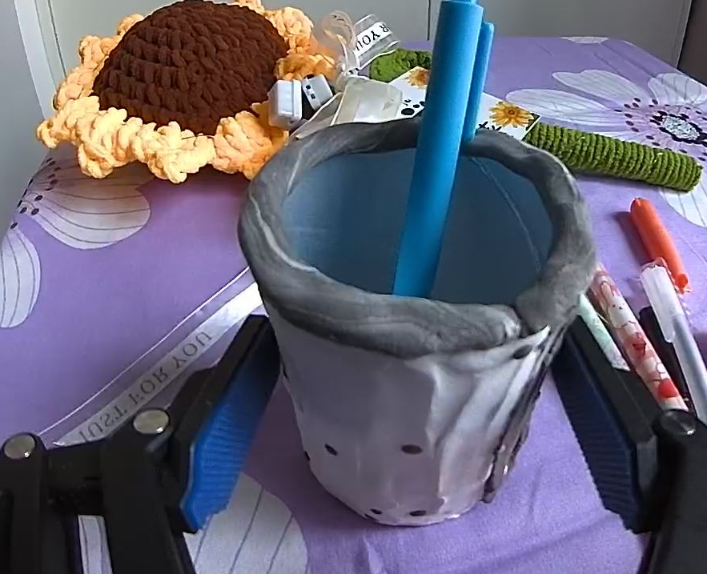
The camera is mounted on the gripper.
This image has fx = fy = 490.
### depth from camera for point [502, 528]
5.3 inches

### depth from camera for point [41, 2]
17.8 inches

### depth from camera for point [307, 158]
4.1 inches

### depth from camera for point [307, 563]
5.1 inches

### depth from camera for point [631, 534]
4.9 inches

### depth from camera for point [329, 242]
4.7 inches

